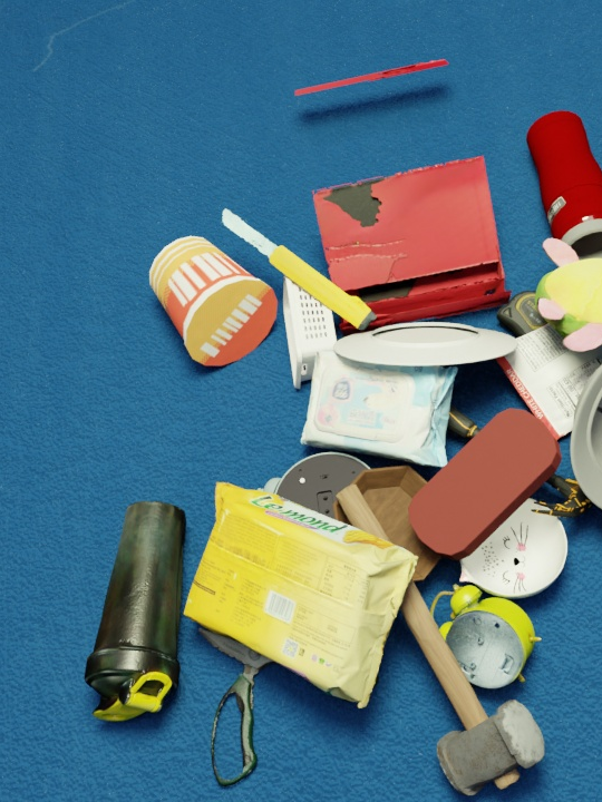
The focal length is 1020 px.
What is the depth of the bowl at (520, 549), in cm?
109.0
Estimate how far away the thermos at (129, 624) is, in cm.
107.9
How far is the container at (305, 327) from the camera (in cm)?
123.1
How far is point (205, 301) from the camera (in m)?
1.185
